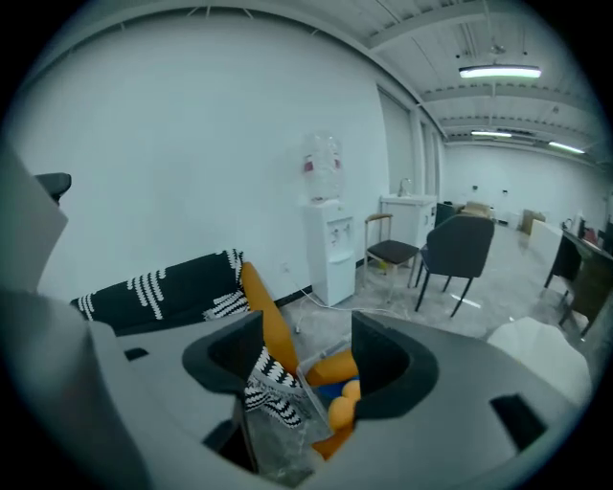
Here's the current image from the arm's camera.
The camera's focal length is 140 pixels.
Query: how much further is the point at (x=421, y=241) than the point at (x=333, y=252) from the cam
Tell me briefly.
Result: 0.53 meters farther.
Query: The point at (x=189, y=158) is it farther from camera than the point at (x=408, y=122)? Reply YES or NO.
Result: NO
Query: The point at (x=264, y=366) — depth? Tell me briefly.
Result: I'd estimate 0.41 meters.
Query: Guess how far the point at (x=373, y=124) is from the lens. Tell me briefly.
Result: The depth is 1.28 meters.
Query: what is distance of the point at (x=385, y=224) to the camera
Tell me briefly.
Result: It's roughly 1.64 meters from the lens.
